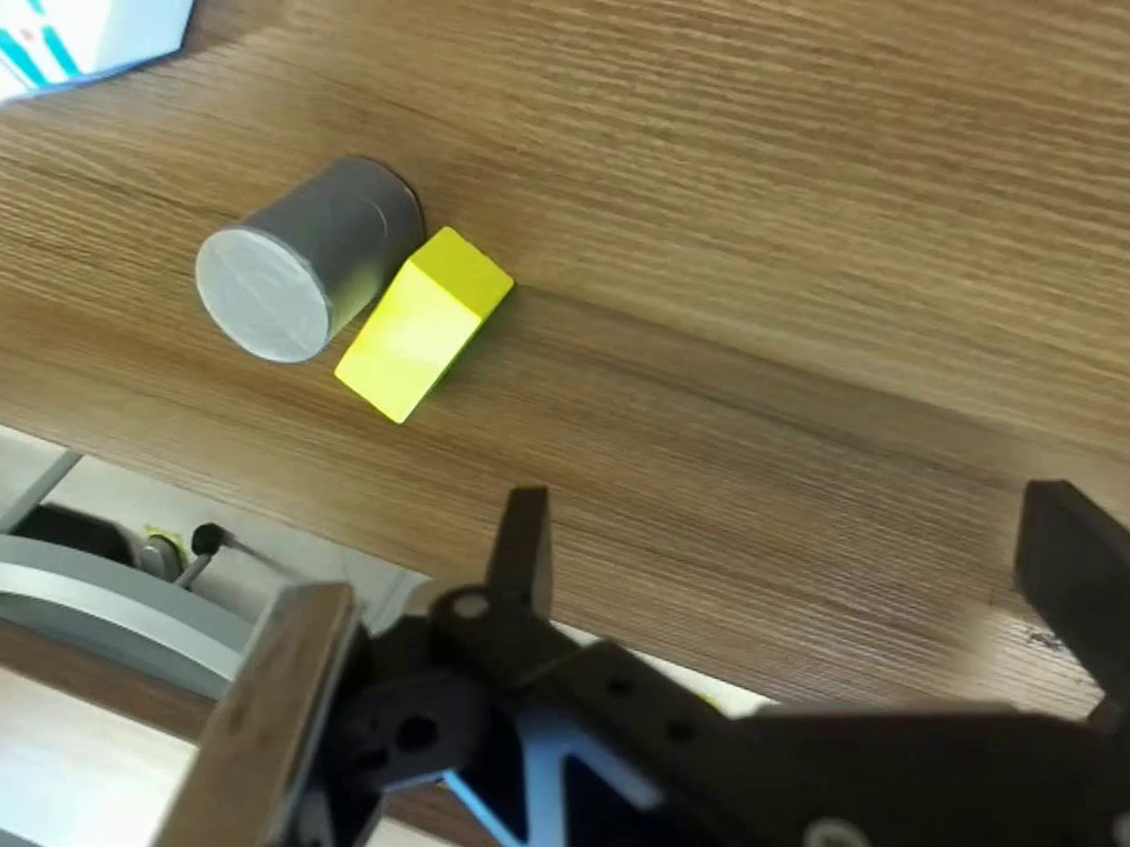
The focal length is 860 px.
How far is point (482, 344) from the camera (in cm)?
30.6
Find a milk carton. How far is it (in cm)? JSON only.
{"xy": [33, 52], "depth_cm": 24.3}
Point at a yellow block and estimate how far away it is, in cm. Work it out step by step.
Pixel: (421, 334)
Edges: (362, 399), (478, 249)
Size in the image = √((478 − 362)² + (399 − 249)²) = 190 px
True size ≈ 6.4 cm
Depth = focal length × true size ÷ size in the image = 860 × 6.4 ÷ 190 = 29.0 cm
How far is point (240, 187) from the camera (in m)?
0.30
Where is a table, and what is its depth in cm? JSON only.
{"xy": [939, 237], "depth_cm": 24.3}
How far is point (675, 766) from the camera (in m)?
0.08
